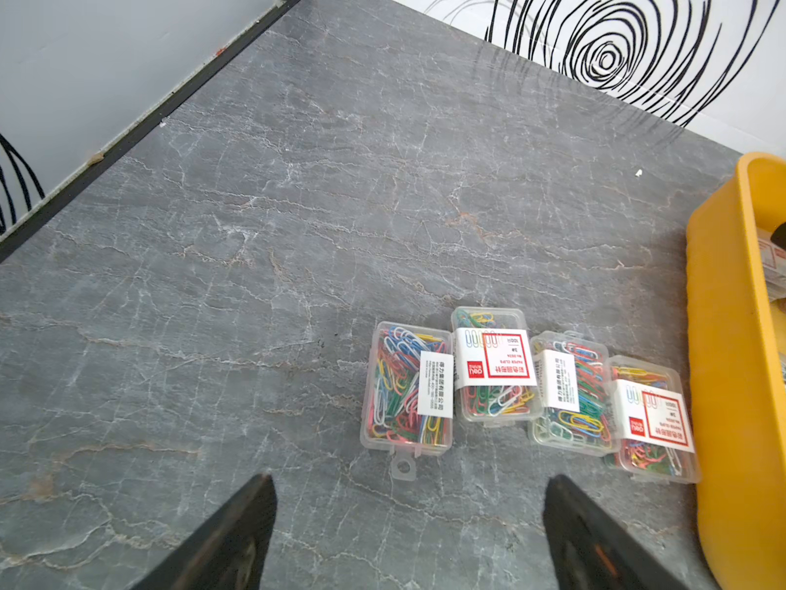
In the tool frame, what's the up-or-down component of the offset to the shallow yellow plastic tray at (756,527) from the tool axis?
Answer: Down: 3.4 inches.
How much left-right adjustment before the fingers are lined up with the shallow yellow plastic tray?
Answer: Right: 7.0 inches.
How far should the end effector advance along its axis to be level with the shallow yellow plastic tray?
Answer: Roughly 1.5 inches.
